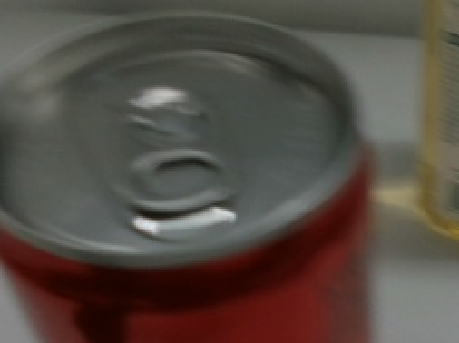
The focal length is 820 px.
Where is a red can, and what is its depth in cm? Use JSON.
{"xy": [171, 162], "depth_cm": 12.8}
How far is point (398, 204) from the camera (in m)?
0.318
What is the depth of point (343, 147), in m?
0.142
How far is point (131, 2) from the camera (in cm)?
42.4
